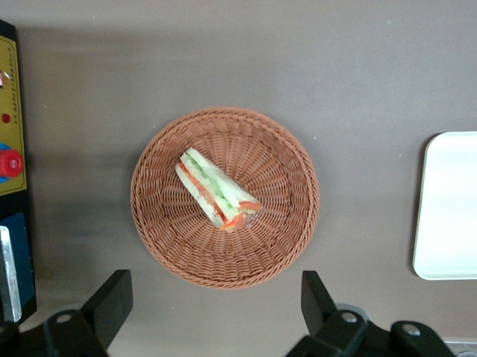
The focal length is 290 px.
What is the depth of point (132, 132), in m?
0.484
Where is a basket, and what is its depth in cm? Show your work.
Pixel: (160, 223)
Edge pixels: (130, 198), (319, 198)
Apparent size = 319 - 130 = 189 px
True size ≈ 29.4 cm
Depth = focal length × true size / apparent size = 290 × 29.4 / 189 = 45.1 cm
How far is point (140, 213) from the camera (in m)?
0.459
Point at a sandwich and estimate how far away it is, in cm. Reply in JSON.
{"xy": [216, 188], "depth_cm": 40.1}
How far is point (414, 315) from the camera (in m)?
0.549
